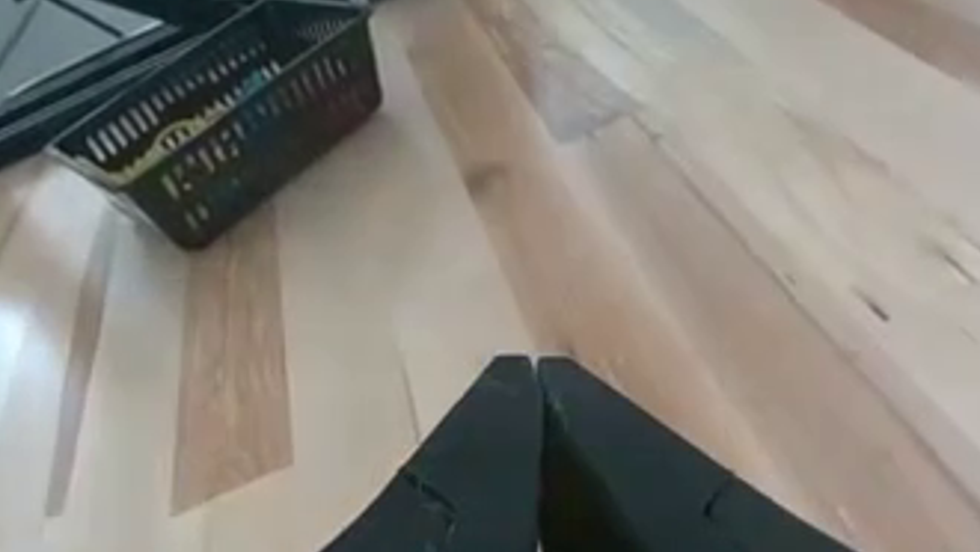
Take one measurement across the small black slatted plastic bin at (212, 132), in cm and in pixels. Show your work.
True span ≈ 14.4 cm
Edges: (123, 199), (362, 19)
Apparent span = √((362 − 123)² + (199 − 19)²) = 299 px
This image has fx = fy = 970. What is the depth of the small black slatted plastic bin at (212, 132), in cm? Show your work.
Depth = focal length × true span / apparent span = 970 × 14.4 / 299 = 46.7 cm
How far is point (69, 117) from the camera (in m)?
0.66
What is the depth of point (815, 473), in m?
0.24
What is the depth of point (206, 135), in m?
0.44
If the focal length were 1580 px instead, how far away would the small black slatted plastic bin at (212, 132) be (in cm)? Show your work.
Depth = focal length × true span / apparent span = 1580 × 14.4 / 299 = 76.1 cm
